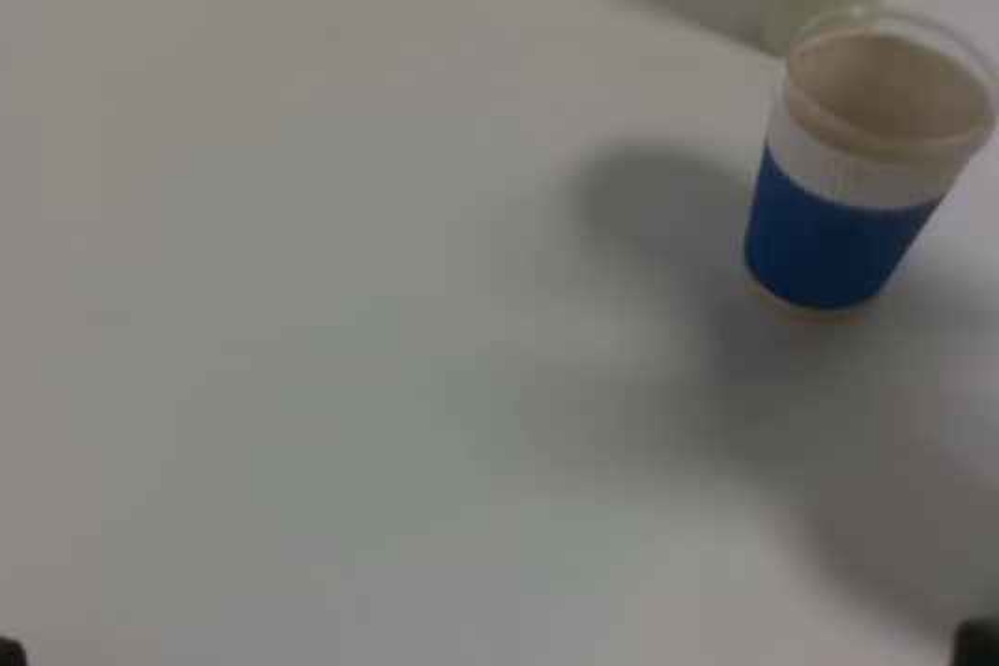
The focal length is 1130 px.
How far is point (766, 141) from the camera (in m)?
0.46
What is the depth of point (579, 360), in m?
0.48
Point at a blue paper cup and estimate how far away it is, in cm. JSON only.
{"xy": [883, 98], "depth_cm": 43.5}
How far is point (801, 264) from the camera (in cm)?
47.6
